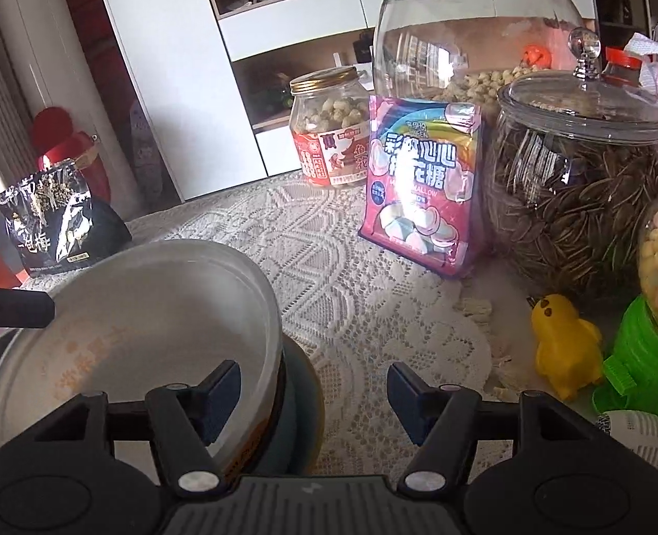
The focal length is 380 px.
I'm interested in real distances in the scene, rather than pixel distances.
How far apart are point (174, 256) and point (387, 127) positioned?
23.5 centimetres

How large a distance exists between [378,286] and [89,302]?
224 millimetres

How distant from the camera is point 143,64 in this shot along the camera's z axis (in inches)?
53.76

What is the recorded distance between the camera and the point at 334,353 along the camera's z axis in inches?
10.59

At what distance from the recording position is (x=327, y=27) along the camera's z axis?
134.3 centimetres

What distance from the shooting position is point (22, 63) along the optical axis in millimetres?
1121

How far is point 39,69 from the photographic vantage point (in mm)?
1158

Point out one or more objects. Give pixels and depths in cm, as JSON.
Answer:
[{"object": "dish", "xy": [302, 404], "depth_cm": 16.3}, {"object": "yellow duck", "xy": [562, 343], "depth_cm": 19.3}]

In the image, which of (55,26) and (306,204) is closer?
(306,204)

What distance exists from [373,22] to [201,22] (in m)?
0.71

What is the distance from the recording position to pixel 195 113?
4.994 ft

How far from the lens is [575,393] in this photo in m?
0.18

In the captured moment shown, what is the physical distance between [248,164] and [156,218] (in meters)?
1.18

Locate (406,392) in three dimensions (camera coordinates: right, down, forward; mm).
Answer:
(22, 35, 103)

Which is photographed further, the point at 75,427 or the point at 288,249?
the point at 288,249

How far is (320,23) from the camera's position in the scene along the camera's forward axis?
133.1 centimetres

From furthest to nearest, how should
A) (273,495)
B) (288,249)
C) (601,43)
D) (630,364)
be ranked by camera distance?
1. (288,249)
2. (601,43)
3. (630,364)
4. (273,495)

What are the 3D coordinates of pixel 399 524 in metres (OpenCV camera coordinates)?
(0.011, 0.037, 0.045)
